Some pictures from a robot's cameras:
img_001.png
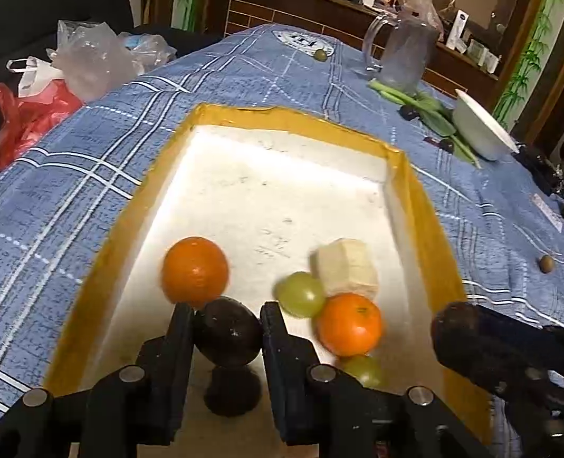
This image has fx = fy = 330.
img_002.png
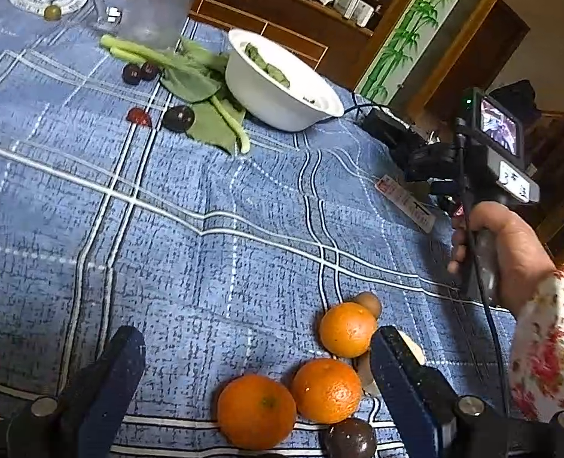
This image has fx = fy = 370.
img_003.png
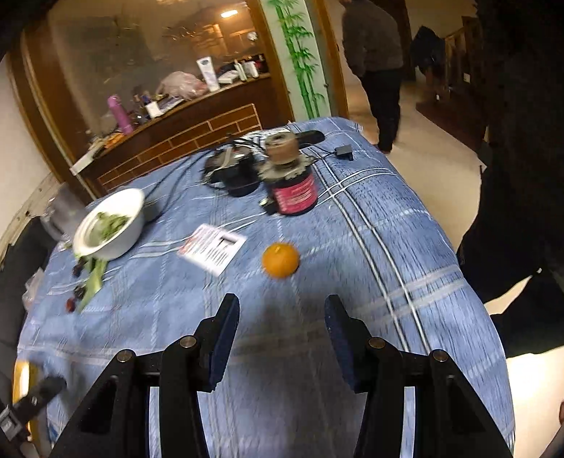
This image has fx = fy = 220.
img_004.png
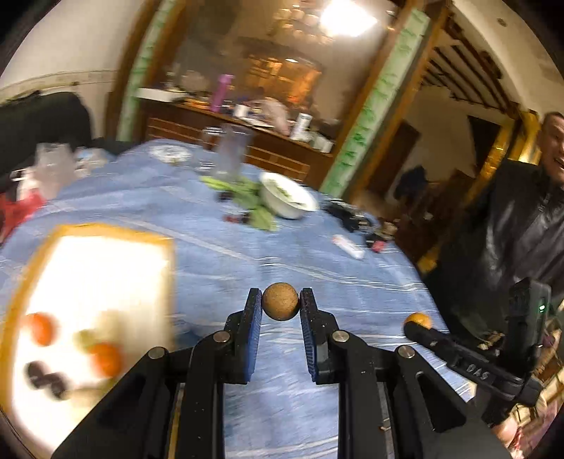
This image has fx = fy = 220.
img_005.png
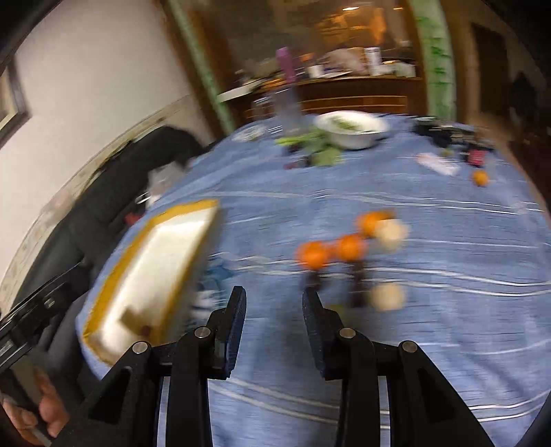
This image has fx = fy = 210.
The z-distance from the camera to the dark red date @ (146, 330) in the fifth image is 24cm.
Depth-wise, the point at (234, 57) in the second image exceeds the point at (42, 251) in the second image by 17cm.
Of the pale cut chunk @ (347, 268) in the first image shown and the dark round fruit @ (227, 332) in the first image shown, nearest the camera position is the dark round fruit.
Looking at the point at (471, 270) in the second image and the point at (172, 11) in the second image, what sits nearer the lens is the point at (471, 270) in the second image.
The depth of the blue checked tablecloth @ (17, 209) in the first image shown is 15cm.
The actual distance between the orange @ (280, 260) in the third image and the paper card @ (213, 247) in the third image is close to 10cm.
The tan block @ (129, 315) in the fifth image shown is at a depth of 27cm.
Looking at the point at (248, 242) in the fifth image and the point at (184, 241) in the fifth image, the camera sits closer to the point at (248, 242) in the fifth image.
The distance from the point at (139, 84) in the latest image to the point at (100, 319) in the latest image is 160cm.
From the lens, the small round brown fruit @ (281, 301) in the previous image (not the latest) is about 11cm away.
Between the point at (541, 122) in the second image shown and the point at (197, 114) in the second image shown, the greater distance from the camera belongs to the point at (541, 122) in the second image shown.
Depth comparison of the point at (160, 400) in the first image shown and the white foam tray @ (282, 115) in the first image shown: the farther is the white foam tray @ (282, 115) in the first image shown.
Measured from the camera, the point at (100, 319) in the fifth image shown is 25cm away.
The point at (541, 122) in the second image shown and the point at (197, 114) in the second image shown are 364cm apart.
